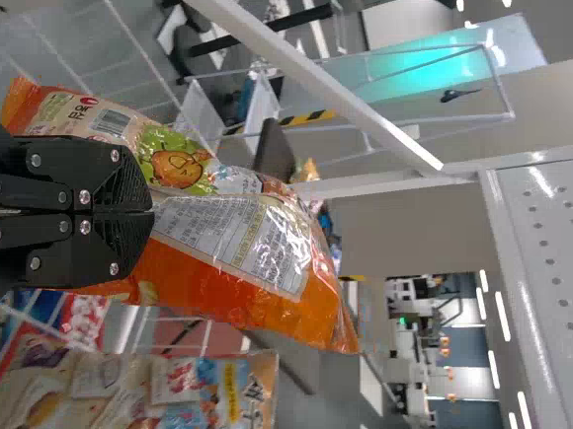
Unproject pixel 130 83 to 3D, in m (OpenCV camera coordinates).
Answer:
(-0.734, -0.622, 1.814)

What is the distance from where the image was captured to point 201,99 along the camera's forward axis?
2.183m

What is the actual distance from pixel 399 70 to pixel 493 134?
64.5 centimetres

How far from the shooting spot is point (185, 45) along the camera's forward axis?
7.196 ft

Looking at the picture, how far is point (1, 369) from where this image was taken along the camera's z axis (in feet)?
0.853

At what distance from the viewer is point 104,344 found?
0.366 meters

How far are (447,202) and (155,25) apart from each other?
1.686 metres

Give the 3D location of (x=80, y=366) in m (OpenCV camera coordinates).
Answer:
(-0.132, 0.097, 0.247)

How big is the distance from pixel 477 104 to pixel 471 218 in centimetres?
50.5

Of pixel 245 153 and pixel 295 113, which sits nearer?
pixel 245 153

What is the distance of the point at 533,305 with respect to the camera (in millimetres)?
265

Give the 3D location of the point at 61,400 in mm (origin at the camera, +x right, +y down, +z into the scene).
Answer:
(-133, 111, 228)

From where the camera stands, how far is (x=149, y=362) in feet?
0.862

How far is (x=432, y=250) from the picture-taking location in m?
1.925

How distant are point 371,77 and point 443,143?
24.53 inches

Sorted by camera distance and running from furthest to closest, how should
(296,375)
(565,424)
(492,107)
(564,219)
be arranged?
(492,107)
(296,375)
(564,219)
(565,424)

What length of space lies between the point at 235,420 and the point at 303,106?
217.9cm

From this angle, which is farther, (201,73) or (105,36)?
(201,73)

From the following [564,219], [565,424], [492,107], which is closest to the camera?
[565,424]

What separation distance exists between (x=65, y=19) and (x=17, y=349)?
1.641 metres

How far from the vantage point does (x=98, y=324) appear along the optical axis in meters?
0.364

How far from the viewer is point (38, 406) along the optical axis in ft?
0.742
